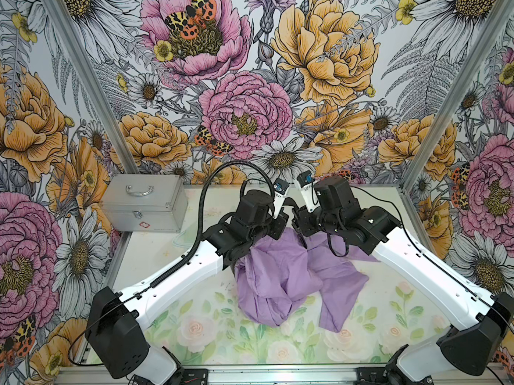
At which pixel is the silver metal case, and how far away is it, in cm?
(144, 202), 97.0 cm
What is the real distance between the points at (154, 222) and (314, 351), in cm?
69.8
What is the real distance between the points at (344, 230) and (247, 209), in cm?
19.4
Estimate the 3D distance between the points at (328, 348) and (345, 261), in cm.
27.9
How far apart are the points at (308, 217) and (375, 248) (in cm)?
19.1
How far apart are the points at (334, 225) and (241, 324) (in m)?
0.478
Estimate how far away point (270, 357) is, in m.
0.802
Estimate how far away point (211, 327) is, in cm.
85.3
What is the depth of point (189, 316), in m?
0.879
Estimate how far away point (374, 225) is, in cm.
50.7
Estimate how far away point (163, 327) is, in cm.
85.7
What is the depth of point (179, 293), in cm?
48.8
